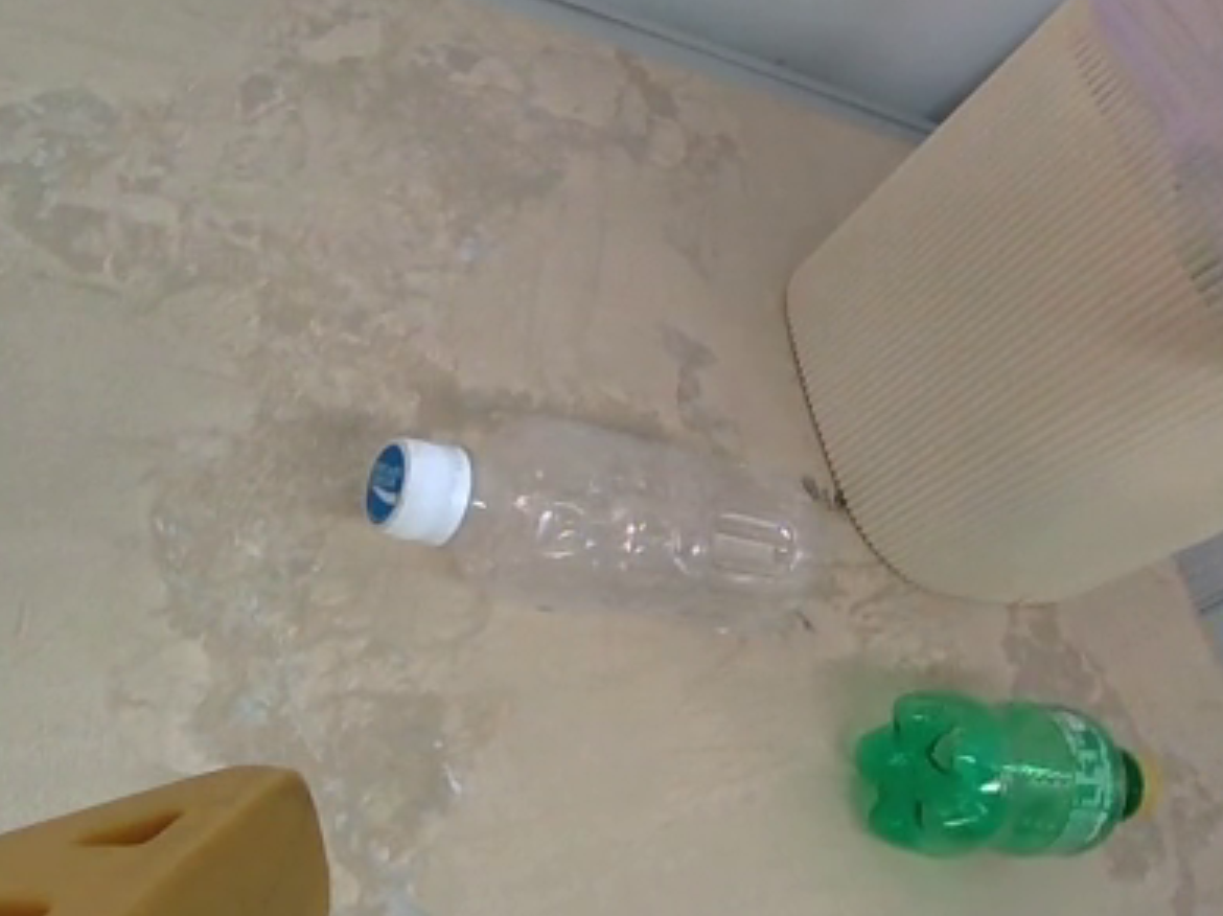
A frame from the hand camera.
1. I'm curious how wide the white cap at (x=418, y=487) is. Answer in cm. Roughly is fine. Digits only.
3
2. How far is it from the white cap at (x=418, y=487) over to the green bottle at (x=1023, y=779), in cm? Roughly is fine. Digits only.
26
